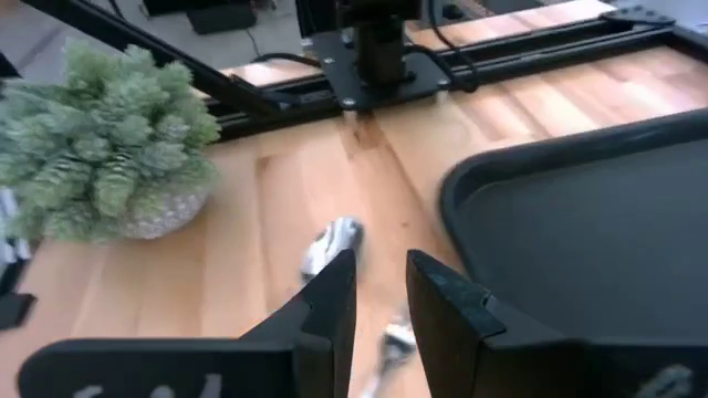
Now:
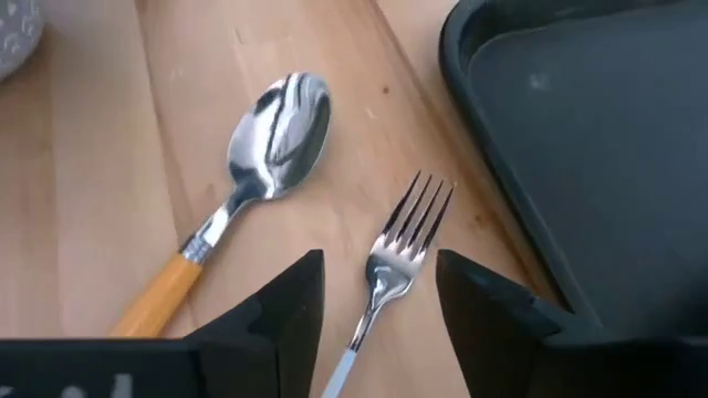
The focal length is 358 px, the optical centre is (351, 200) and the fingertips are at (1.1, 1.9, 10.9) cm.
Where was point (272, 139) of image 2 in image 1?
[327, 257]
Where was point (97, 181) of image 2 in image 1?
[226, 282]
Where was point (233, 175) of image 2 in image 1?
[303, 278]
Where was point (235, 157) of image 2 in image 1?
[303, 268]
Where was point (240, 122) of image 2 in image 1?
[308, 247]
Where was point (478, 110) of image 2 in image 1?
[459, 237]
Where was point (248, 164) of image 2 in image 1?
[310, 271]
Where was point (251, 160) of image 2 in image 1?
[312, 269]
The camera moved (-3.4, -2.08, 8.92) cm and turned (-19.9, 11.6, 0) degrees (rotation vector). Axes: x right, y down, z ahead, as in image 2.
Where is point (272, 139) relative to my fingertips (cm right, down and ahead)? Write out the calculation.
Match in image 1: (327, 257)
Lens distortion: small
With the camera's turn undone = (327, 257) rotated by (19.9, -11.6, 0) degrees = (251, 131)
Disparity in x = 251 - 272 = -21 px
Pixels from centre = 251 - 351 = -100 px
Depth = (focal length * move right - pixels from centre * move ahead) / disparity = (358 * (-3.4) - (-100) * 8.92) / (-21) = (-1217.2 - (-892)) / (-21) = -325.2 / (-21) = 15.5 cm
Right of the camera = (x - centre x) * depth / focal length = (272 - 351) * 15.5 / 358 = -3.4 cm
Down from the camera = (y - centre y) * depth / focal length = (139 - 200) * 15.5 / 358 = -2.6 cm
Offset = (right, down, depth) - fingertips = (-3.4, -2.6, 15.5) - (1.1, 1.9, 10.9) = (-4.5, -4.5, 4.6) cm
Would closing now pinch that exact spot? no
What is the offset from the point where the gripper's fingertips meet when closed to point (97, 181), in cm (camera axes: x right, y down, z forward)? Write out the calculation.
Match in image 1: (226, 282)
Lens distortion: small
With the camera's turn undone = (226, 282) rotated by (19.9, -11.6, 0) degrees = (140, 157)
Disparity in x = 140 - 97 = 43 px
Pixels from centre = 140 - 351 = -211 px
Depth = (focal length * move right - pixels from centre * move ahead) / disparity = (358 * (-3.4) - (-211) * 8.92) / 43 = (-1217.2 - (-1882.12)) / 43 = 664.92 / 43 = 15.5 cm
Right of the camera = (x - centre x) * depth / focal length = (97 - 351) * 15.5 / 358 = -11.0 cm
Down from the camera = (y - centre y) * depth / focal length = (181 - 200) * 15.5 / 358 = -0.8 cm
Offset = (right, down, depth) - fingertips = (-11.0, -0.8, 15.5) - (1.1, 1.9, 10.9) = (-12.1, -2.7, 4.6) cm
Would closing now pinch that exact spot? no
